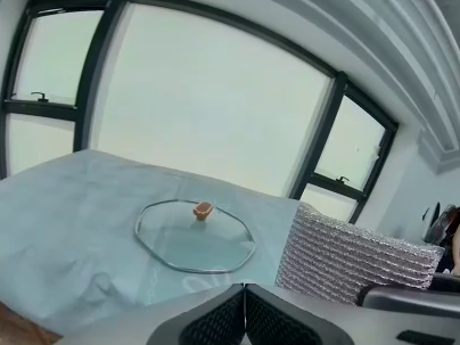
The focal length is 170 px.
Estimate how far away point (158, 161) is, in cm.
115.7
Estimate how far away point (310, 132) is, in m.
1.327
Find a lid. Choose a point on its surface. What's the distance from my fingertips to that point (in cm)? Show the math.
Where the fingertips would meet: pixel (256, 277), depth ≈ 11.0 cm
Lid: pixel (196, 240), depth ≈ 39.0 cm
Forward = object depth - fingertip depth = 39.0 - 11.0 = 28.0 cm
Right of the fingertips ≈ -12.3 cm
Down from the fingertips ≈ 4.6 cm
Distance = sqrt(forward^2 + right^2 + down^2) = sqrt(28.0^2 + (-12.3)^2 + 4.6^2) = 30.9 cm
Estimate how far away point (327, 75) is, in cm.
116.8
